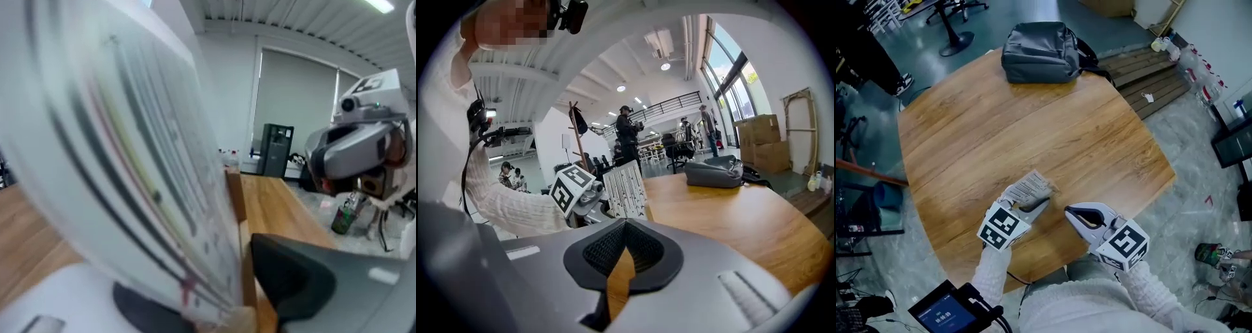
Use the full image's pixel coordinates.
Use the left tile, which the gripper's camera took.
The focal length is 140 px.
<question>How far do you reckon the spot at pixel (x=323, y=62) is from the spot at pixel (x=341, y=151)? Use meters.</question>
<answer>It comes to 3.465 meters.</answer>
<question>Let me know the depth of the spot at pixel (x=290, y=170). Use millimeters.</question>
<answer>I'd say 2549 millimeters.</answer>
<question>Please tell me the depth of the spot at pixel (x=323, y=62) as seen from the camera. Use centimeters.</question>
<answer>Somewhere near 186.5 centimeters.</answer>
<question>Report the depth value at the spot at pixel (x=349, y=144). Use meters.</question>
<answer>About 0.078 meters from the camera.</answer>
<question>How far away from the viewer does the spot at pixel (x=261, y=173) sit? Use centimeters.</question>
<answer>The depth is 236.7 centimeters.</answer>
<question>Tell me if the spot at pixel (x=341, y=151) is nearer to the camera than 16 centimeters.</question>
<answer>yep</answer>
